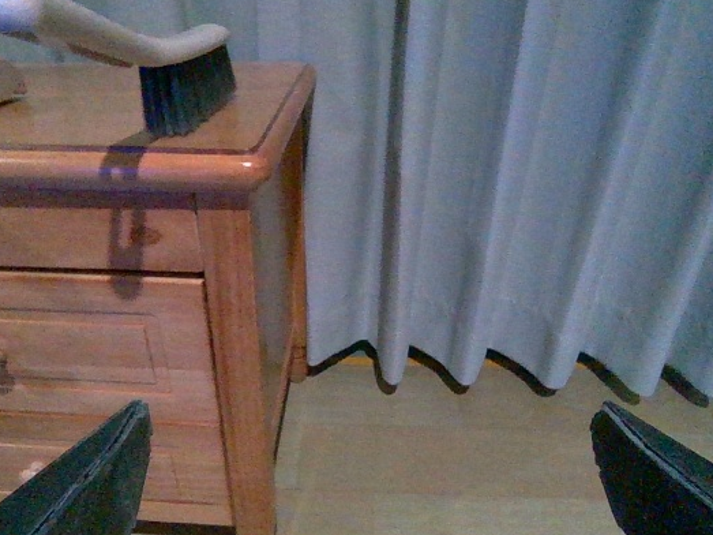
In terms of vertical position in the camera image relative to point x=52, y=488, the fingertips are further up.
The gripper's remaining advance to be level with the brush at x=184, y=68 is 14.4 inches.
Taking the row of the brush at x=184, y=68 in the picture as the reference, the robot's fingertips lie below it.
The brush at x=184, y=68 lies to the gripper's left.
